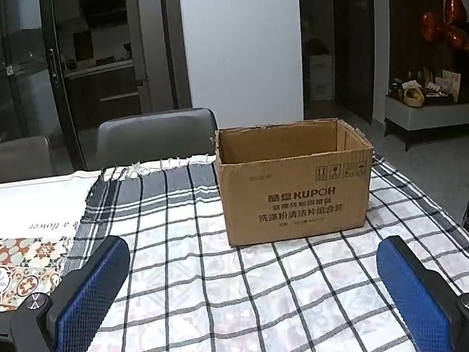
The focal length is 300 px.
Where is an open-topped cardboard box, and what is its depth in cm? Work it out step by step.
Pixel: (294, 183)
Edge pixels: (218, 189), (370, 173)
Size in the image = √((370 - 218)² + (189 - 173)²) = 153 px
True size ≈ 23.2 cm
Depth = focal length × true size / size in the image = 300 × 23.2 / 153 = 45.5 cm
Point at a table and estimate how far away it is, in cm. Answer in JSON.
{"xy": [11, 191], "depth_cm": 68.6}
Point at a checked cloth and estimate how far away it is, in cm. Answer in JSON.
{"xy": [256, 309], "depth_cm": 36.0}
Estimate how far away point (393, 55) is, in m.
2.384
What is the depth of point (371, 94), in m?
2.886
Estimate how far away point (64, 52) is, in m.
3.227
